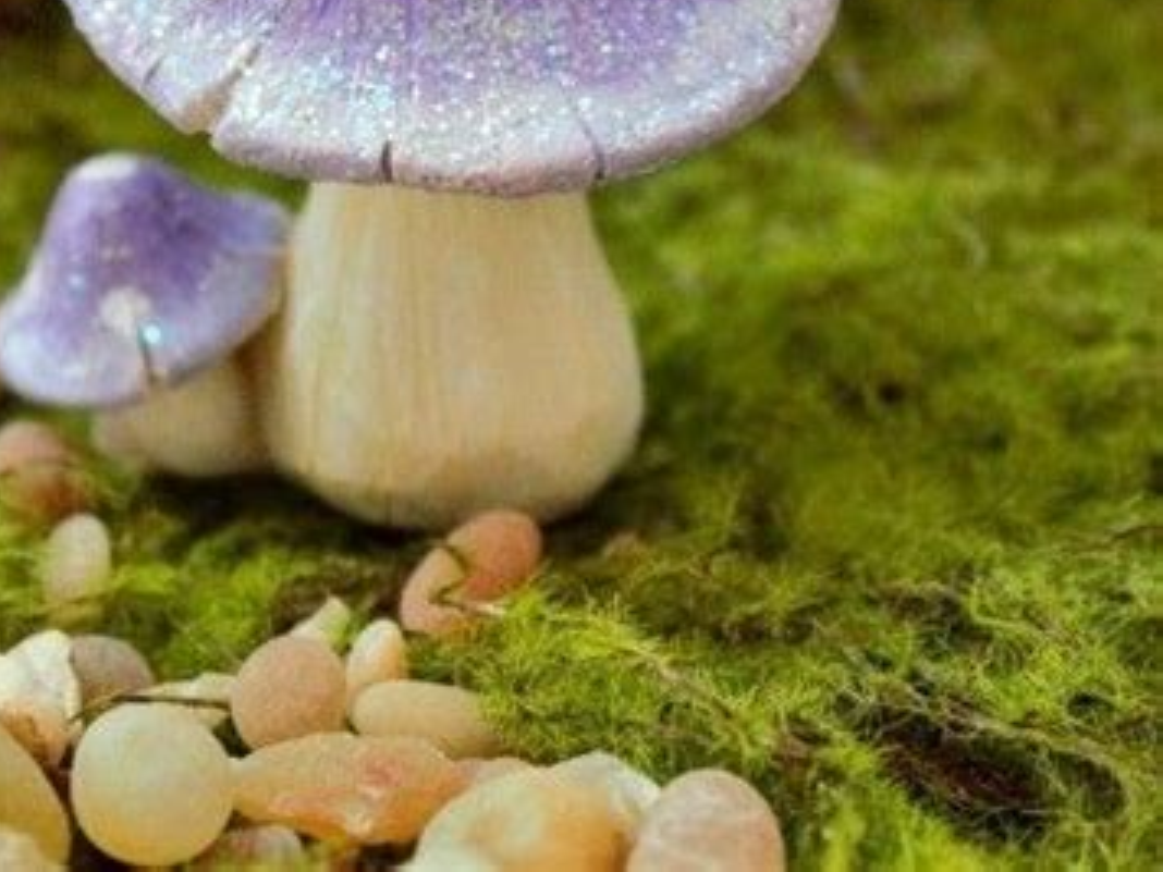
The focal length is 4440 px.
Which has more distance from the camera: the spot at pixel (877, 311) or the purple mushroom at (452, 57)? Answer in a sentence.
It would be the spot at pixel (877, 311).
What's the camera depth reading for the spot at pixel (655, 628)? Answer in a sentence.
It's 27.0 centimetres away.
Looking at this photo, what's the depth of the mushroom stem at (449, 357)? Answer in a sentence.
Its depth is about 28.3 centimetres.
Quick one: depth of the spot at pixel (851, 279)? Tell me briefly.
30.8 centimetres or so.
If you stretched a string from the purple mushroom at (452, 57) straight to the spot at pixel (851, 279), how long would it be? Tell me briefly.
Estimated: 5.7 centimetres.
